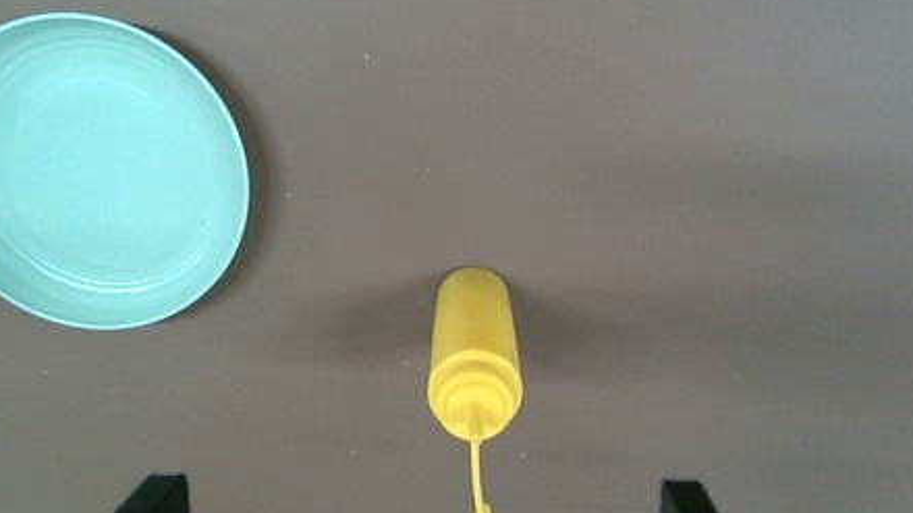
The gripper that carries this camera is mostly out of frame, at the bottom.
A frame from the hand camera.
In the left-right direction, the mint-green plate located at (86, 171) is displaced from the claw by 238 mm to the left.
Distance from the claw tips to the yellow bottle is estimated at 226 mm.
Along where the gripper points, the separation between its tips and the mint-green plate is 352 mm.
